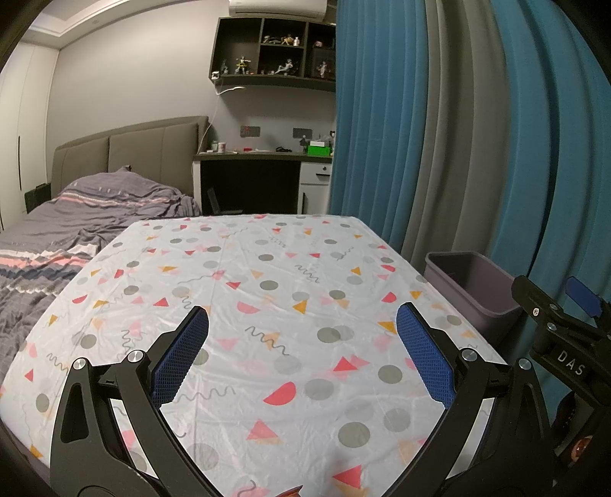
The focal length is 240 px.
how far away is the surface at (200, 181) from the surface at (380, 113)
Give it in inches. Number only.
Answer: 45.5
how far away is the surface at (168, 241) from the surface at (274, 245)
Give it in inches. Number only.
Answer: 11.0
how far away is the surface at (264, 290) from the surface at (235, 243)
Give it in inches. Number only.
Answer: 8.1
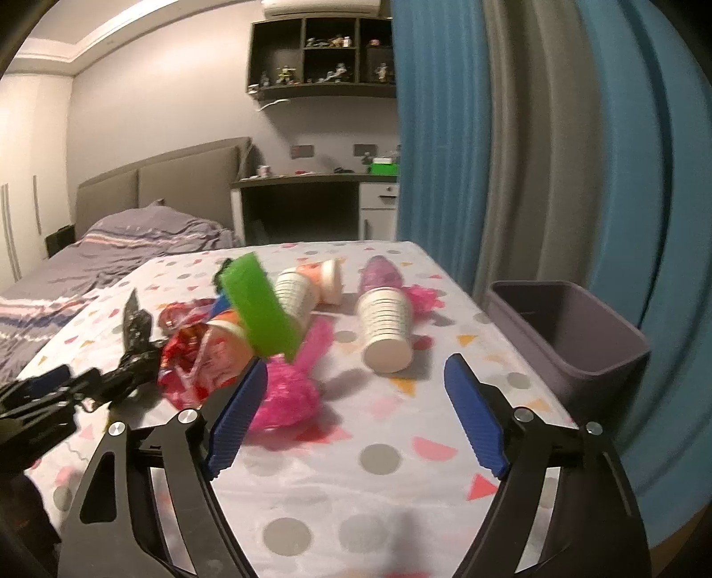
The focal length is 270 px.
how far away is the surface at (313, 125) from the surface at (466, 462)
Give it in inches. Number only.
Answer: 82.4
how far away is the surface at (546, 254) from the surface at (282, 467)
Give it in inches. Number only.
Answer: 22.0
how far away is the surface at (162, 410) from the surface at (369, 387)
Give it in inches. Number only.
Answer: 8.6
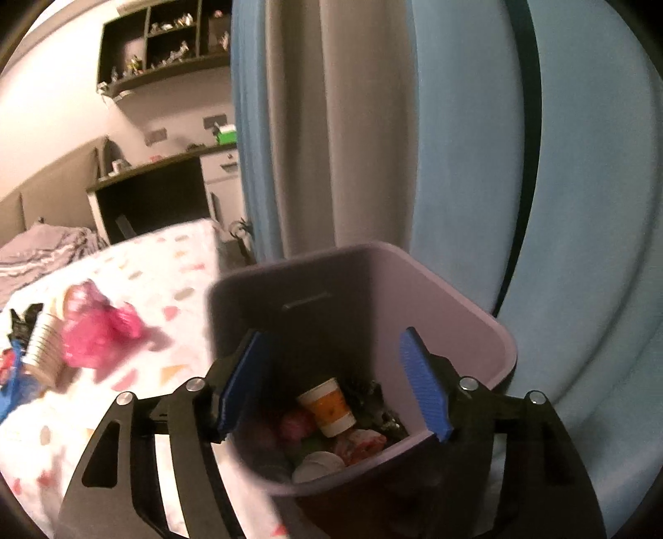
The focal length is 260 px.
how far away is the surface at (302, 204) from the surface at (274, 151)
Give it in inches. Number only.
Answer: 4.0
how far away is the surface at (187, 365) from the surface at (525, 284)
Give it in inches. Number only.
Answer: 12.3
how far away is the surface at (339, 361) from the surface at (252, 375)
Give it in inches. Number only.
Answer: 13.3
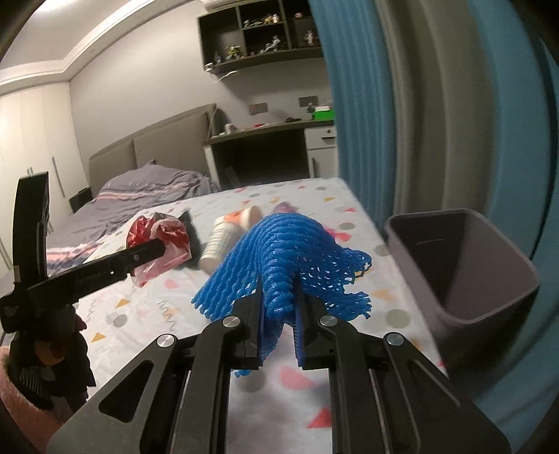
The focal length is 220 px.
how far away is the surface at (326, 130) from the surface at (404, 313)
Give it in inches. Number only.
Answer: 52.8
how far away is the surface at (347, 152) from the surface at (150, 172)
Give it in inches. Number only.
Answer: 62.2
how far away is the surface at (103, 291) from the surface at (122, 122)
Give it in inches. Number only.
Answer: 96.6
